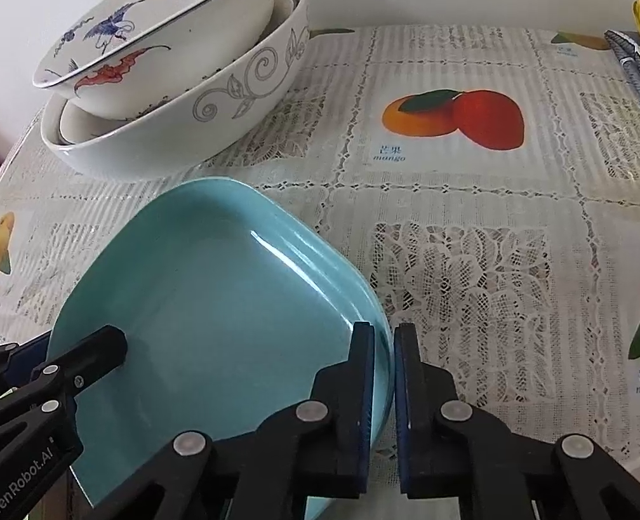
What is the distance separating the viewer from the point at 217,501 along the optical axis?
2.55 inches

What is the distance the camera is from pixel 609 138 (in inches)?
6.94

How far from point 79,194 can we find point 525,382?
0.312 metres

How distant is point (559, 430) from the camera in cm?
12.1

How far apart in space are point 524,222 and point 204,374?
159 millimetres

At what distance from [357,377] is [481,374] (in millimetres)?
76

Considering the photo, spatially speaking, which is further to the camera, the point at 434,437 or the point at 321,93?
the point at 321,93

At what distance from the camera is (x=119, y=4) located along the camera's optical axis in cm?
23.5

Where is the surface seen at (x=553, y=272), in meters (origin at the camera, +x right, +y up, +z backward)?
(0.101, -0.007, -0.149)

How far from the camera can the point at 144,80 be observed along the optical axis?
0.545 ft

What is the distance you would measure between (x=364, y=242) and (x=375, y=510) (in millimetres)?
117

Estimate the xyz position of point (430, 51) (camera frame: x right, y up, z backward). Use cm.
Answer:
(7.5, 15.0, -24.5)

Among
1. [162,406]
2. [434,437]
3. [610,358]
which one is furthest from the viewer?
[162,406]

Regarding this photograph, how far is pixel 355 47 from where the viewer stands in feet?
0.873

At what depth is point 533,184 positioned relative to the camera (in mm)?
173

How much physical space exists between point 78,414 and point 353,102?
9.16 inches

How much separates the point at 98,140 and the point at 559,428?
0.238 m

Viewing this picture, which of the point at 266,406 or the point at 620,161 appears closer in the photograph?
the point at 266,406

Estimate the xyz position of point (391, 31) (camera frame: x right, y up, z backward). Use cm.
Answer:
(5.2, 18.2, -27.0)

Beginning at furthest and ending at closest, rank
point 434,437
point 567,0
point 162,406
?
point 567,0
point 162,406
point 434,437

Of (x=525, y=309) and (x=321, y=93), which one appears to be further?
(x=321, y=93)

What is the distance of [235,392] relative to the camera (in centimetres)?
15.0

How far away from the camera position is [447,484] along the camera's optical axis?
0.063 m
